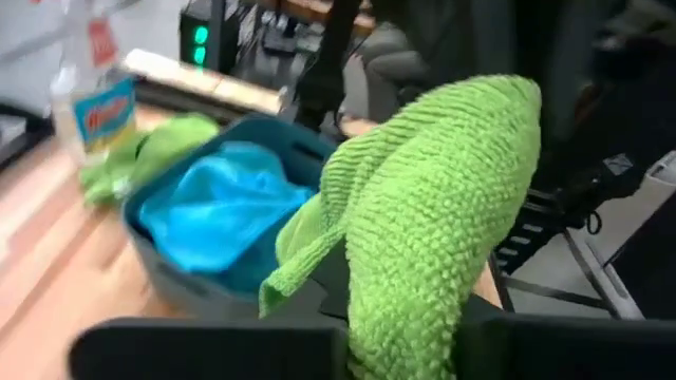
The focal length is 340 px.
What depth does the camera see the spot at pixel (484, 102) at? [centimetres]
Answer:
8.3 centimetres
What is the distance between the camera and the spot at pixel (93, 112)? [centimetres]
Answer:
44.6 centimetres
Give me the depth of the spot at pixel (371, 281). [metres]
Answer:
0.066 metres
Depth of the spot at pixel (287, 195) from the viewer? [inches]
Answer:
14.8 inches
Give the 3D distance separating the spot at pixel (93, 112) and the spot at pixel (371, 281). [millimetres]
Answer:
519 millimetres
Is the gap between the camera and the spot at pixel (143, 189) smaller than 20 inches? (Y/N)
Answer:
Y
